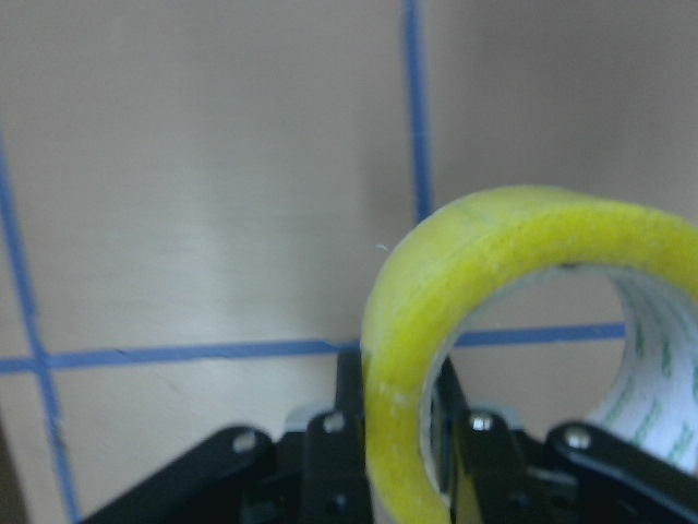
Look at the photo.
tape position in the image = column 491, row 249
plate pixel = not in frame
